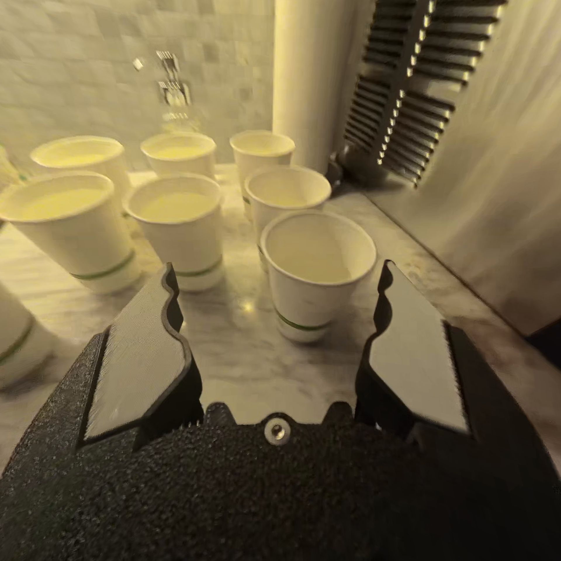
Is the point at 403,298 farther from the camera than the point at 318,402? No
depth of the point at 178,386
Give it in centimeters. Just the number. 6.5
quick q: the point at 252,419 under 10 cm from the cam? No
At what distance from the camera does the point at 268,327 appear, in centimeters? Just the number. 25.5
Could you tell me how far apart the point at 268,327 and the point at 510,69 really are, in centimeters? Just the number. 33.6
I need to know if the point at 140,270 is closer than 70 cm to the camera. Yes
